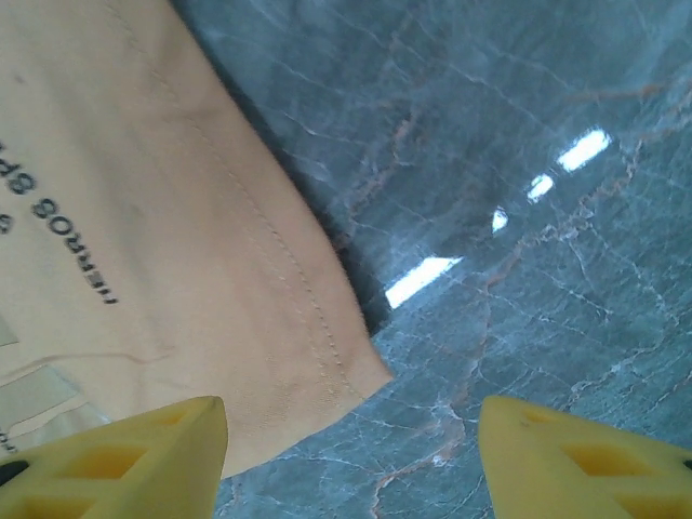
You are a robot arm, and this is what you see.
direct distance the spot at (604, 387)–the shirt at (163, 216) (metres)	0.153
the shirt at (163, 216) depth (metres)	0.124
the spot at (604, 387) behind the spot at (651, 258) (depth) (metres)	0.023
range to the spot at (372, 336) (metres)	0.138
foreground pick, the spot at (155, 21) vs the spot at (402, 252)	spot at (155, 21)
